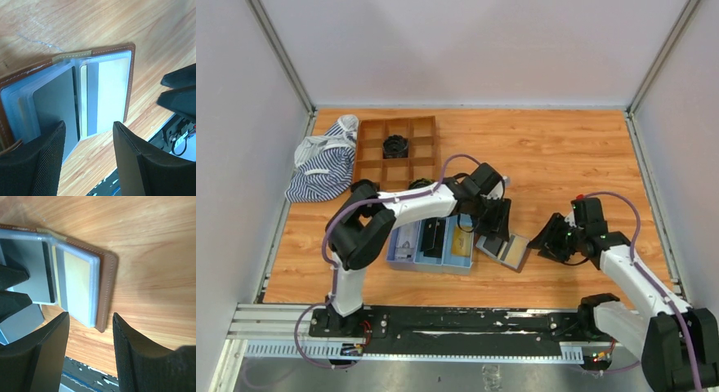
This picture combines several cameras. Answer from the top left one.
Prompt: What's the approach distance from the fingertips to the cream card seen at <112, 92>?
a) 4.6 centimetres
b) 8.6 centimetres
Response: a

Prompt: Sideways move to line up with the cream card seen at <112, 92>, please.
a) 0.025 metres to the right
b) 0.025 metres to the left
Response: a

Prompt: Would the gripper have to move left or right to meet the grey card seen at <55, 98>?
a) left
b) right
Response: a

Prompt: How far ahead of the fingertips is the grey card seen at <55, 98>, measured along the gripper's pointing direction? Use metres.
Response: 0.005 metres.

